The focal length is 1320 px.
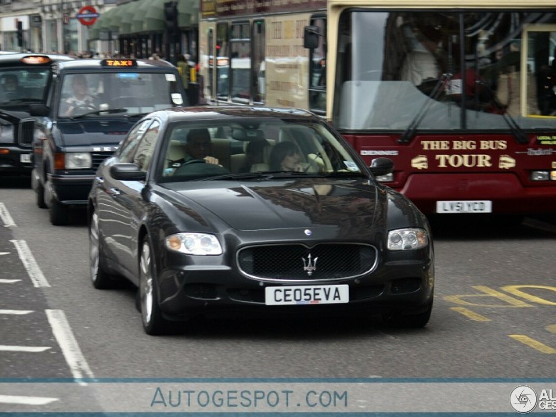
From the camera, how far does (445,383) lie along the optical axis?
6682 mm

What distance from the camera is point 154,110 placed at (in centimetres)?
1572

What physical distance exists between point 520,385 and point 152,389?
1.83 m

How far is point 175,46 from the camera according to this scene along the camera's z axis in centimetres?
3967

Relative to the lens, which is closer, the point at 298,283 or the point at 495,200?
the point at 298,283

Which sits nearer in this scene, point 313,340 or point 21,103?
point 313,340

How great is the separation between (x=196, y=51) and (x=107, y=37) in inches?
127

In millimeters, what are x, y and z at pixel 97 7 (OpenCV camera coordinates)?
(-9169, -10238, 66998)

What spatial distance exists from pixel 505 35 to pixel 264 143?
555 centimetres

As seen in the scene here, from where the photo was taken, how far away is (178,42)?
47.7m

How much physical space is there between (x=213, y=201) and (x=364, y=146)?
5490mm

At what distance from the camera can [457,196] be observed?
1359cm

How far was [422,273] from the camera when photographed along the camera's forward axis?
26.2ft

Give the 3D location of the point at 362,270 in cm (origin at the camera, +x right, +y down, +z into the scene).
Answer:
(50, 36, 778)

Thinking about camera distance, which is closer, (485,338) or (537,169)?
(485,338)

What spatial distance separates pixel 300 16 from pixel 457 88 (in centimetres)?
259

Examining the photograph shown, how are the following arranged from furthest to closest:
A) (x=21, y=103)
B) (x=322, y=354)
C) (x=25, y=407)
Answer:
(x=21, y=103) > (x=322, y=354) > (x=25, y=407)

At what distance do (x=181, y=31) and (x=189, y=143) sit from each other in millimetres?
37570

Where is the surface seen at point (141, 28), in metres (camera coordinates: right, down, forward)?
(-5.00, -6.57, 48.18)

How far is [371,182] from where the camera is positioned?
8935 mm

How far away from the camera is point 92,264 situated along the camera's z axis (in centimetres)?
1042

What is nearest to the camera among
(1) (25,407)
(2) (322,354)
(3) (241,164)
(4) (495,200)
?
(1) (25,407)

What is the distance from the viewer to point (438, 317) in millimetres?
8781
